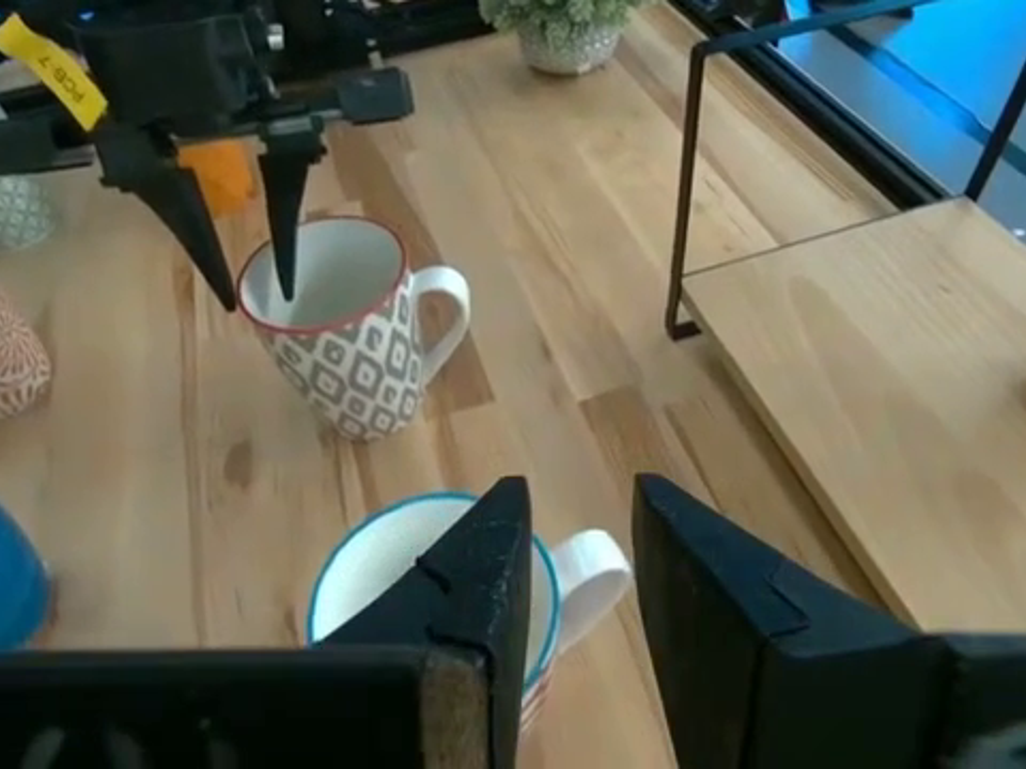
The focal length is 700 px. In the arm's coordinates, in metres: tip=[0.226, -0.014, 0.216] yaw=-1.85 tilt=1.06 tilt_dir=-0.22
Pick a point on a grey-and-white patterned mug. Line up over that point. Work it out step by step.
Grey-and-white patterned mug: pixel (340, 334)
Going straight down, the gripper lands: below the picture
Offset right in the picture ≈ -0.105 m
Offset up in the picture ≈ 0.167 m
Picture right, in the arm's axes = (cos(yaw), sin(yaw)) = (cos(-1.85), sin(-1.85)) = (-0.276, -0.961)
Picture up, in the arm's axes = (-sin(yaw), cos(yaw)) = (0.961, -0.276)
Move = offset right · picture right + offset up · picture up = -0.105 · (-0.276, -0.961) + 0.167 · (0.961, -0.276) = (0.189, 0.055) m
New position = tip + move = (0.226, -0.014) + (0.189, 0.055) = (0.415, 0.041) m
Distance to move = √(0.189² + 0.055²) = 0.197 m
Already lined up (within 0.02 m)? 0.197 ≥ 0.02, so no
